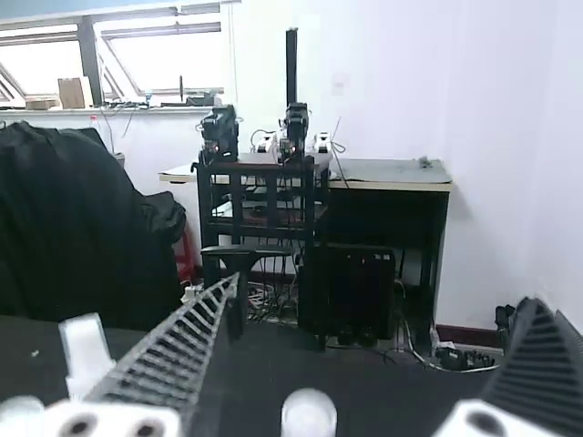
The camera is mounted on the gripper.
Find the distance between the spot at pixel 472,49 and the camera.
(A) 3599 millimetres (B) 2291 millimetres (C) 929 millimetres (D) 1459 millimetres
D
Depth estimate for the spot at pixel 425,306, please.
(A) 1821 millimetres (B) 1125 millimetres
A
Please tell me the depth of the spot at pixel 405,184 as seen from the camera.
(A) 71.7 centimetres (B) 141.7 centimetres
B
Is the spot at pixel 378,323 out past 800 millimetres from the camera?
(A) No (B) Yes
B
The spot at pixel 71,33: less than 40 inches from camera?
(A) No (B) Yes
A
